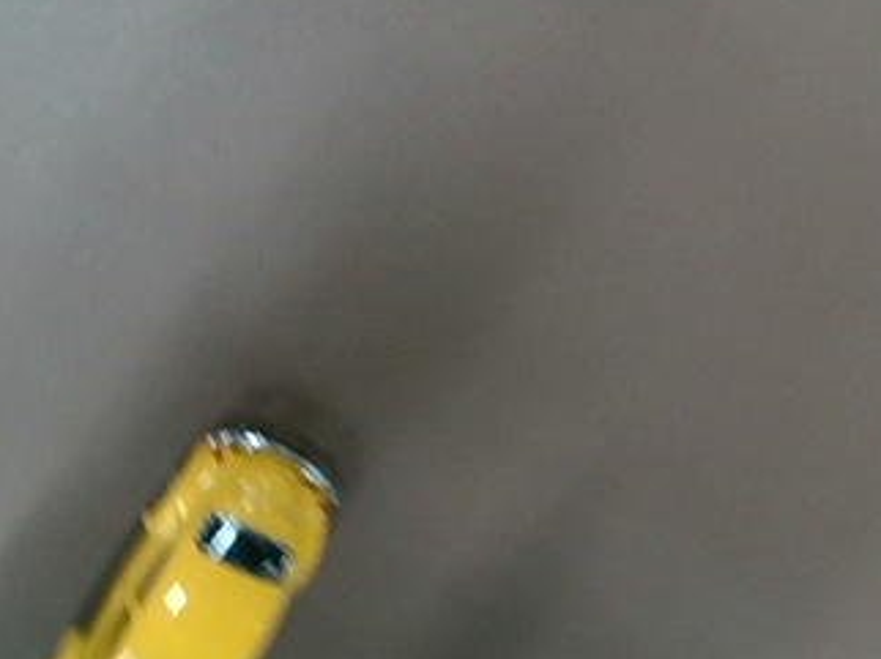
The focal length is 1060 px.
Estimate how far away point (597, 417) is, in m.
0.323
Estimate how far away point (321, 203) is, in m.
0.288
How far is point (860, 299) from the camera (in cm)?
33.4
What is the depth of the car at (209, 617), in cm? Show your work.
Real size ≈ 4.8 cm
Edges: (119, 561), (266, 652)
Size in the image = √((266 − 119)² + (652 − 561)²) = 173 px
Distance from the camera = focal length × real size ÷ size in the image = 1060 × 4.8 ÷ 173 = 29.4 cm
